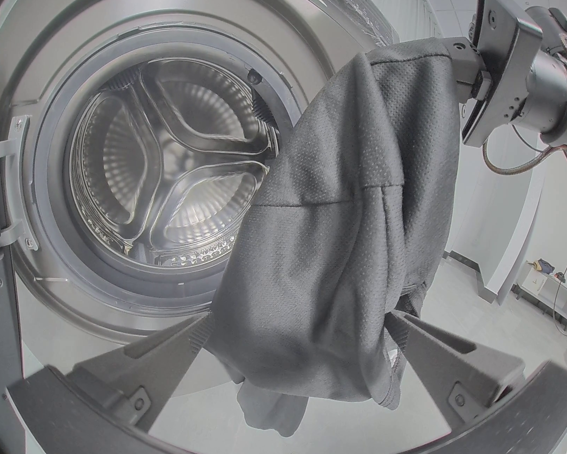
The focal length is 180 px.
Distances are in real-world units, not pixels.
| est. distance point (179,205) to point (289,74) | 15.8 in |
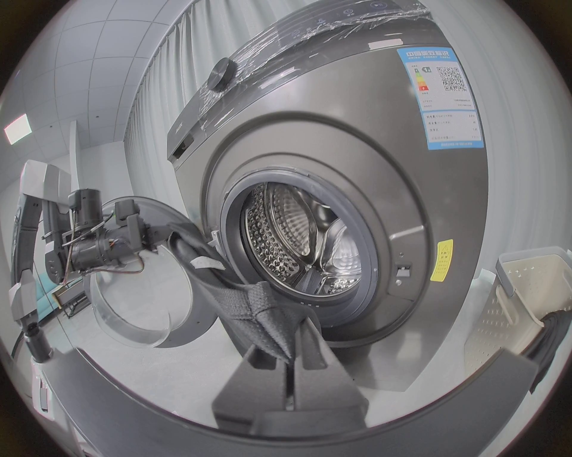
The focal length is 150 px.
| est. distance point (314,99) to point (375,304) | 11.5 in |
